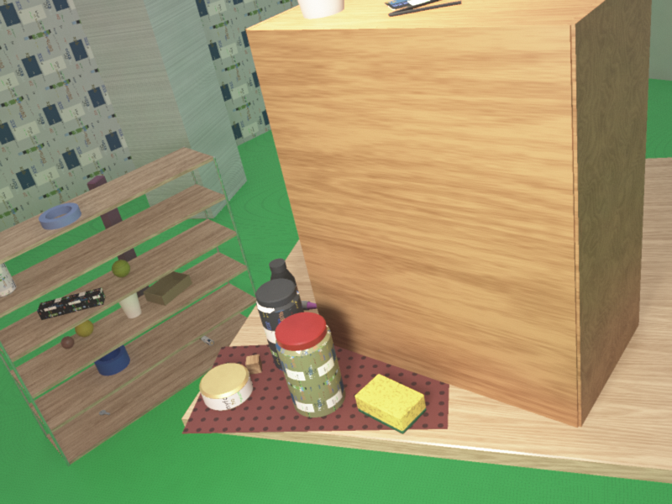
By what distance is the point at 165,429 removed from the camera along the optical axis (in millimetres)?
2183

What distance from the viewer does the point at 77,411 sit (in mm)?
2108

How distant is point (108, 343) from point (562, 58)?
5.859 ft

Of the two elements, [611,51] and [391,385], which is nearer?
[611,51]

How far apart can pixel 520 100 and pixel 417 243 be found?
0.899 feet

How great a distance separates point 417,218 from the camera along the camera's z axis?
938mm

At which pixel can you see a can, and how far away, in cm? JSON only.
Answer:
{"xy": [226, 386], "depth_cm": 112.6}

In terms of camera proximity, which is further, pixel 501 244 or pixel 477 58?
pixel 501 244

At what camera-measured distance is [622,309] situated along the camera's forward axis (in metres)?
1.017

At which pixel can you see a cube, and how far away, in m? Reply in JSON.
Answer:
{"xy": [254, 364], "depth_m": 1.185}

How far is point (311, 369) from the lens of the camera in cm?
101.8

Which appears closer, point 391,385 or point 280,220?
point 391,385

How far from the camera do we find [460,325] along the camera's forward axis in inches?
39.20

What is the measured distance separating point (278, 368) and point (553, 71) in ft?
2.265

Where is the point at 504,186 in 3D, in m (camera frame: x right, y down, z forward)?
(0.202, -0.079, 0.824)

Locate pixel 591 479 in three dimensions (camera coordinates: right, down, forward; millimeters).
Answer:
(641, 570, 1725)

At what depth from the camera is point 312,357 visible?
100.9 cm

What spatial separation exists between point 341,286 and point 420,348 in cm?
16.1

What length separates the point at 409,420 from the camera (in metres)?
1.013
